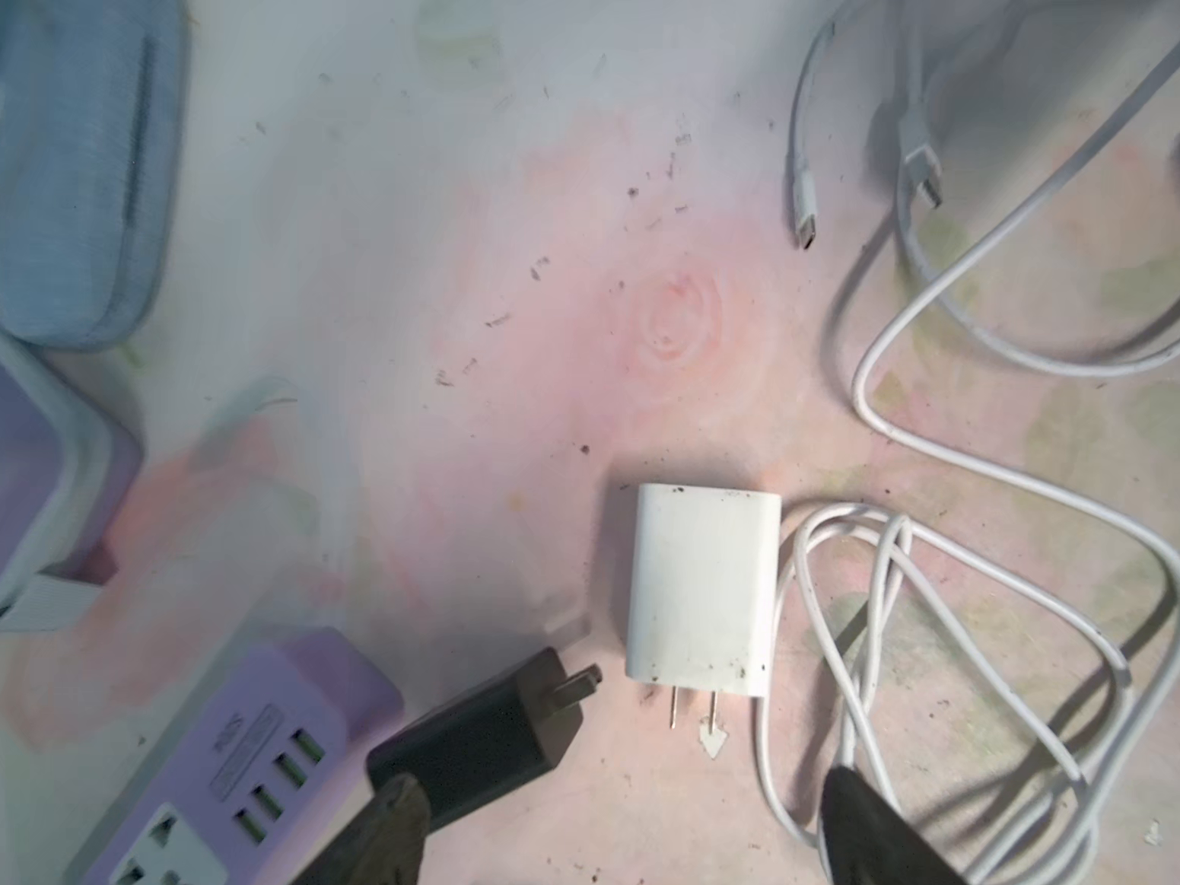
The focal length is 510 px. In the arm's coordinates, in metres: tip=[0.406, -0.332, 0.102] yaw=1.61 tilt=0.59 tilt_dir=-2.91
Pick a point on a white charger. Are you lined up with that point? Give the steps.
White charger: pixel (701, 590)
Going straight down, the gripper lands at: (648, 687)
Gap right in the picture ≈ 0.016 m
Gap up in the picture ≈ 0.027 m
Picture right, in the arm's axes = (cos(yaw), sin(yaw)) = (cos(1.61), sin(1.61)) = (-0.039, 0.999)
Picture up, in the arm's axes = (-sin(yaw), cos(yaw)) = (-0.999, -0.039)
Move = gap right · picture right + gap up · picture up = 0.016 · (-0.039, 0.999) + 0.027 · (-0.999, -0.039) = (-0.028, 0.015) m
Goal = tip + move = (0.406, -0.332) + (-0.028, 0.015) = (0.378, -0.317) m
Distance to move = √((-0.028)² + 0.015²) = 0.032 m
Lined up (within 0.02 m)? 0.032 ≥ 0.02, so no
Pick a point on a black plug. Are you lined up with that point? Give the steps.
Black plug: pixel (478, 743)
Going straight down, the gripper lands at: (648, 687)
Gap right in the picture ≈ -0.047 m
Gap up in the picture ≈ -0.011 m
Picture right, in the arm's axes = (cos(yaw), sin(yaw)) = (cos(1.61), sin(1.61)) = (-0.039, 0.999)
Picture up, in the arm's axes = (-sin(yaw), cos(yaw)) = (-0.999, -0.039)
Move = gap right · picture right + gap up · picture up = -0.047 · (-0.039, 0.999) + (-0.011) · (-0.999, -0.039) = (0.013, -0.047) m
Goal = tip + move = (0.406, -0.332) + (0.013, -0.047) = (0.419, -0.379) m
Distance to move = √(0.013² + (-0.047)²) = 0.049 m
Lined up (within 0.02 m)? 0.049 ≥ 0.02, so no
